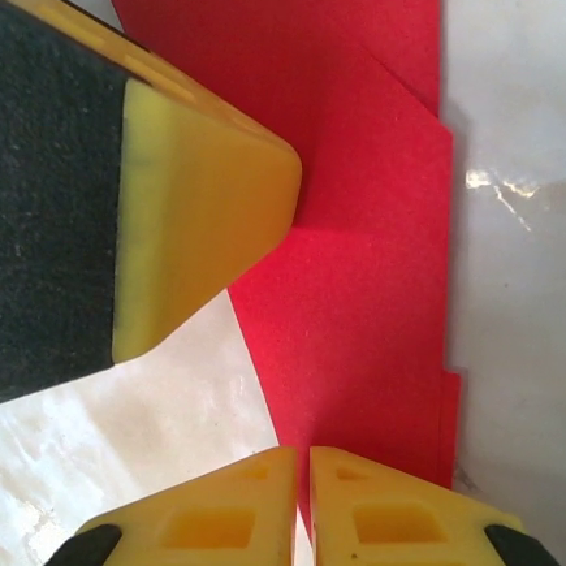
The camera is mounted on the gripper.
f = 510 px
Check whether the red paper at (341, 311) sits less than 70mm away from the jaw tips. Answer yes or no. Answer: Yes.
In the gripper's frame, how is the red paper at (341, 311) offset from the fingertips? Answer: Right 6mm, up 27mm and forward 11mm.
